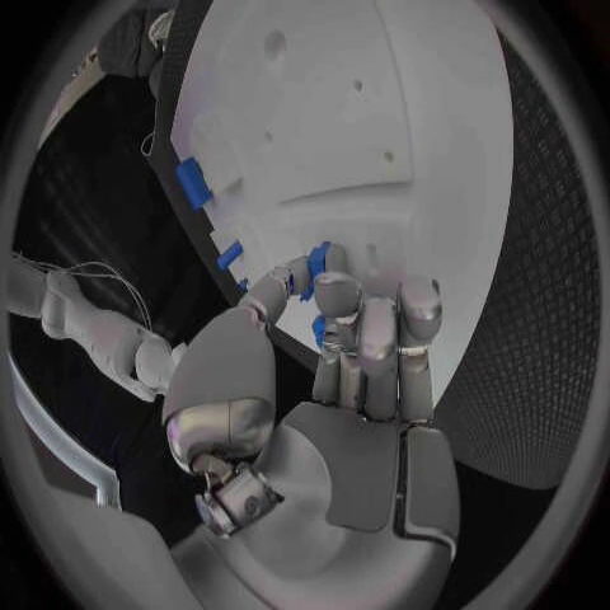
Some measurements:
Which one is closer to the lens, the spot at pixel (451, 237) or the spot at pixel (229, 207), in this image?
The spot at pixel (451, 237)
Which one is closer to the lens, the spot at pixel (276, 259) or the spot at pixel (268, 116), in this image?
The spot at pixel (268, 116)
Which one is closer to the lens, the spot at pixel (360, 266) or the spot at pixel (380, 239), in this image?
The spot at pixel (380, 239)
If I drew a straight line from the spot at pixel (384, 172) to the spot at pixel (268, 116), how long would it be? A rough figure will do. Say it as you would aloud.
Three inches
